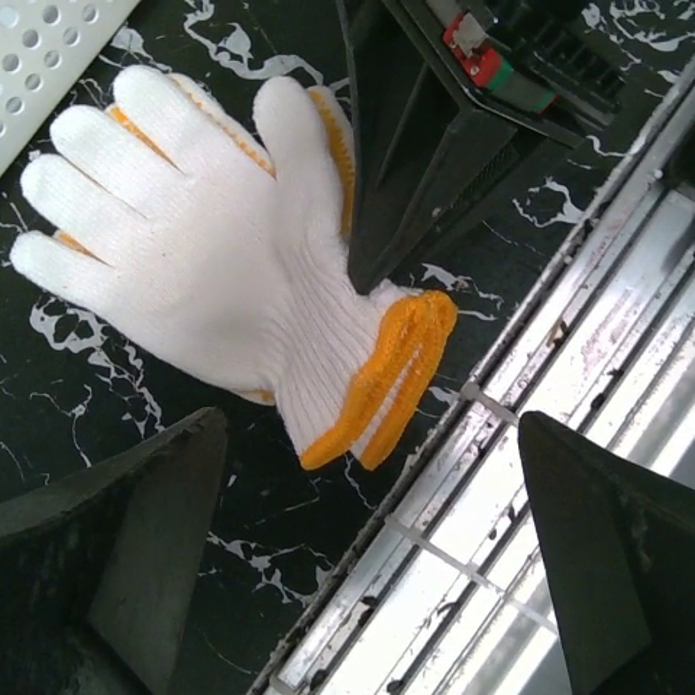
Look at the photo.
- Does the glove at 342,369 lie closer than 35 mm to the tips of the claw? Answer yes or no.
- no
